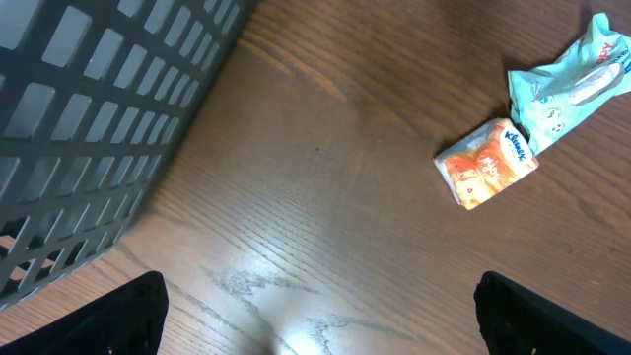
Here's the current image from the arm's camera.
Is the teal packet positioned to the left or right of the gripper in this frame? right
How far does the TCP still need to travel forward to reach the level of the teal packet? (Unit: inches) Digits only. 7.9
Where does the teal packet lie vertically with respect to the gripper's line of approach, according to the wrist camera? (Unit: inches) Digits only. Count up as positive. +0.8
